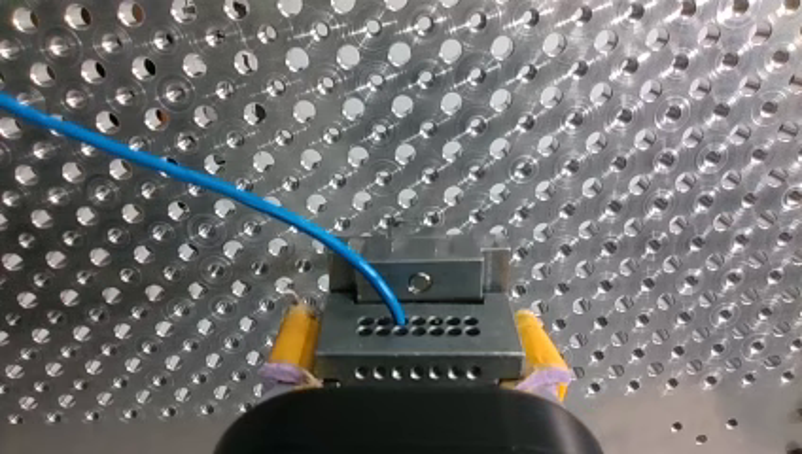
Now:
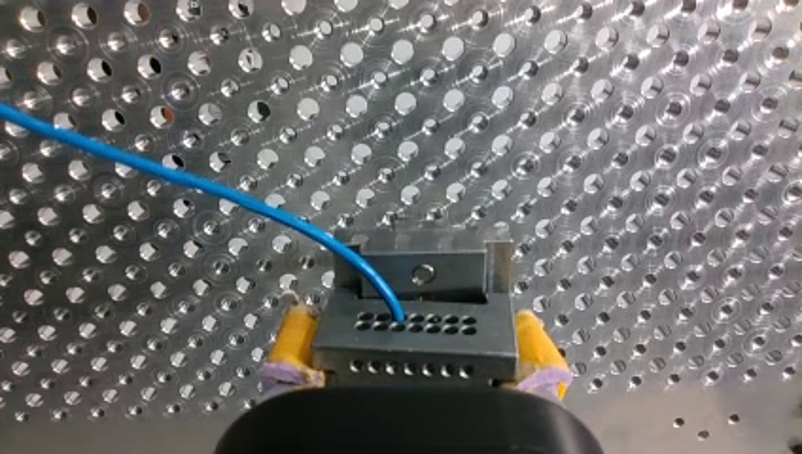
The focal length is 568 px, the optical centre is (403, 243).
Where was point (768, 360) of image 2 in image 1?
[767, 364]
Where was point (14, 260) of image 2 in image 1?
[7, 262]
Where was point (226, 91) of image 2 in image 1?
[221, 93]
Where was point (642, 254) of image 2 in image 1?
[640, 258]
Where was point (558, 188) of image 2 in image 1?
[557, 192]
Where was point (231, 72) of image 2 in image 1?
[227, 74]
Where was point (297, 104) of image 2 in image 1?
[294, 107]
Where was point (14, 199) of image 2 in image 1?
[7, 201]
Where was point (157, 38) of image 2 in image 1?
[152, 40]
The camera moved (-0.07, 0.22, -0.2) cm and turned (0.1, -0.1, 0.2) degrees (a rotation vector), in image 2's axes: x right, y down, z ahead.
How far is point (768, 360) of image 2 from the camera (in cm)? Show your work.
In image 1: (767, 364)
Lens distortion: small
Without the rotation = (767, 364) rotated by (-0.1, 0.1, -0.2) degrees = (769, 364)
Parallax in y = 364 - 360 = 4 px, too small to triangulate
Estimated depth ≈ 29.9 cm
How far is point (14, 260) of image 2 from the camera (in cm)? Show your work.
In image 1: (7, 262)
Lens distortion: small
Without the rotation = (7, 262) rotated by (-0.1, 0.1, -0.2) degrees = (9, 264)
Parallax in x = 9 - 14 = -5 px, too small to triangulate
Estimated depth ≈ 26.2 cm
